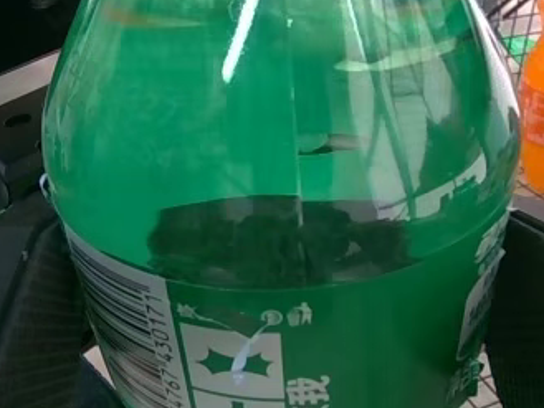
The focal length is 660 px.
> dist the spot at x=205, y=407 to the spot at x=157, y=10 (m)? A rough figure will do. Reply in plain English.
In the real scene, the spot at x=205, y=407 and the spot at x=157, y=10 are separated by 0.04 m, point to point.
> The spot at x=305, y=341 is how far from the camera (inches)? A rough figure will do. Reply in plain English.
The spot at x=305, y=341 sits 3 in from the camera.
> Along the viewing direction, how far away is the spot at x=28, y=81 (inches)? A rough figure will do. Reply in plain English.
The spot at x=28, y=81 lies at roughly 6 in from the camera.
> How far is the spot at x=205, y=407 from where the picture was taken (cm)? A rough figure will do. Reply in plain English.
The range from the camera to the spot at x=205, y=407 is 8 cm.
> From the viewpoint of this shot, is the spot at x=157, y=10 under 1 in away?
no
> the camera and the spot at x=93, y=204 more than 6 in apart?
no
